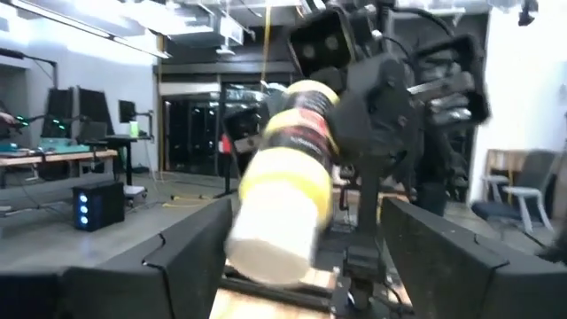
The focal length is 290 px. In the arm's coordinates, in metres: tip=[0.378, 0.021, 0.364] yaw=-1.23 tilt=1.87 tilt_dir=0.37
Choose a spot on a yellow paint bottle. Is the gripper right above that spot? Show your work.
Yellow paint bottle: at (286, 182)
Going straight down, the gripper lands at: (311, 212)
Error right in the picture ≈ -0.011 m
Error up in the picture ≈ -0.014 m (as if seen from straight overhead; perspective puts the point's pixel above the landing spot)
Picture right, in the arm's axes = (cos(yaw), sin(yaw)) = (cos(-1.23), sin(-1.23)) = (0.334, -0.942)
Picture up, in the arm's axes = (-sin(yaw), cos(yaw)) = (0.942, 0.334)
Move = error right * picture right + error up * picture up = -0.011 * (0.334, -0.942) + (-0.014) * (0.942, 0.334) = (-0.017, 0.006) m
Target = tip + move = (0.378, 0.021) + (-0.017, 0.006) = (0.361, 0.027) m
Length of the move = sqrt((-0.017)^2 + 0.006^2) = 0.018 m
Lined up (within 0.02 m)? 0.018 < 0.02, so yes
